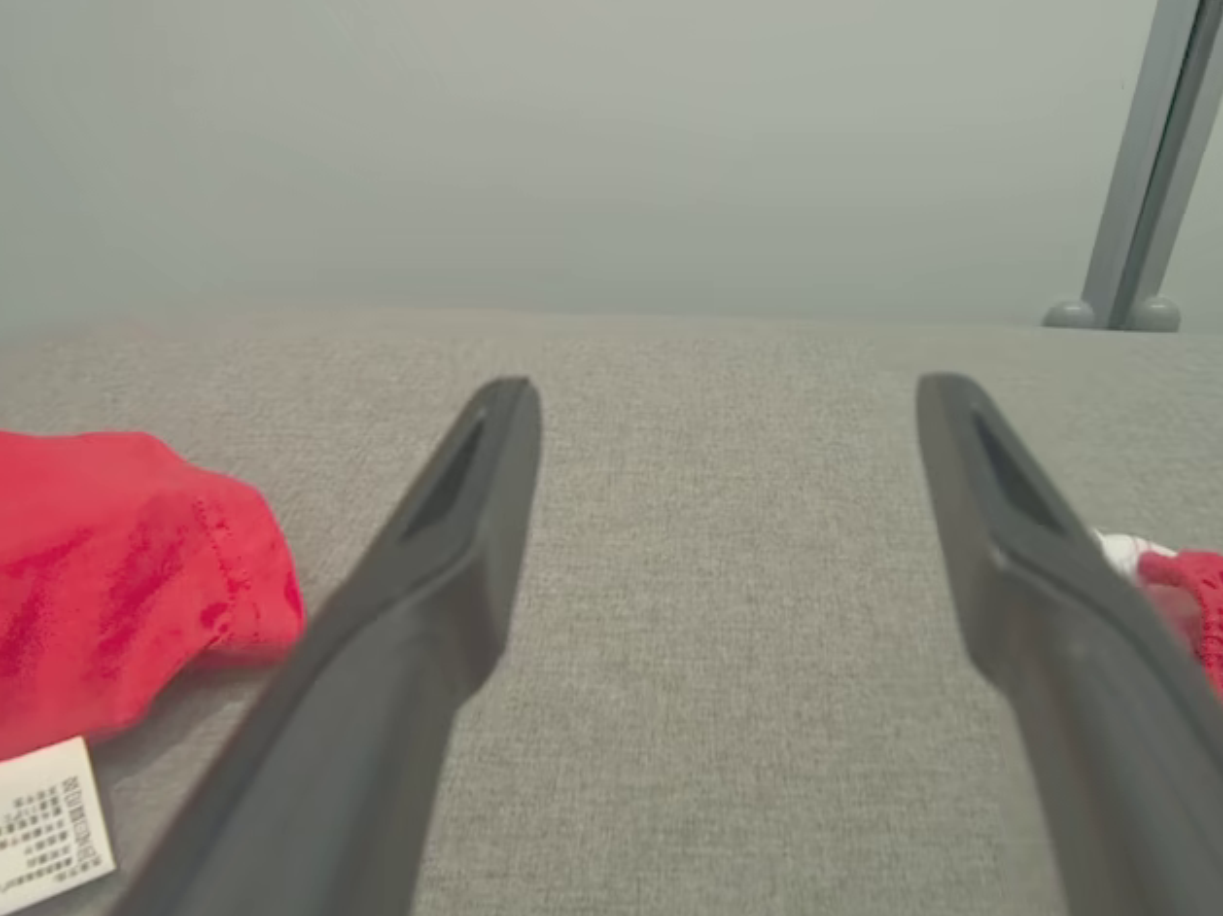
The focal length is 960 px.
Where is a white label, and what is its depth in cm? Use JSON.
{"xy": [28, 810], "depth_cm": 19.9}
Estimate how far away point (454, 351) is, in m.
0.416
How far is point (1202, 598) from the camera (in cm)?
23.1
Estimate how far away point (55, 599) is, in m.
0.226
